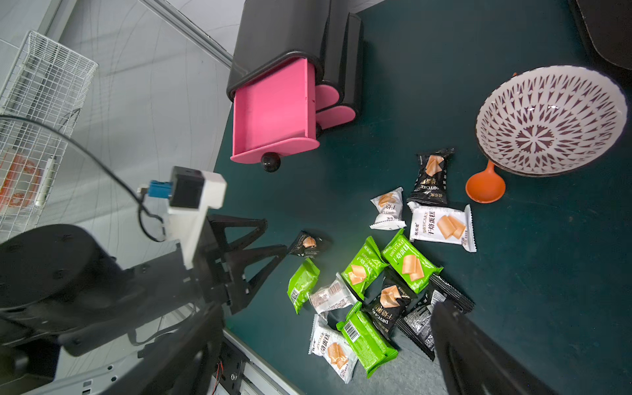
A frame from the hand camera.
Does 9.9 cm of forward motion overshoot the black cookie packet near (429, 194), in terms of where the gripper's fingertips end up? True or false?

false

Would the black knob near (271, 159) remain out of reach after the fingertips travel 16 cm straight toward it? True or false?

true

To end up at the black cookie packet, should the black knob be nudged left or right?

right

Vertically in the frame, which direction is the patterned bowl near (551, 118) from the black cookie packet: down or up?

up

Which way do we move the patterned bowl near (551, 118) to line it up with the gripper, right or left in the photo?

left

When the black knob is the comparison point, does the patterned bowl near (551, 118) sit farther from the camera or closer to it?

closer

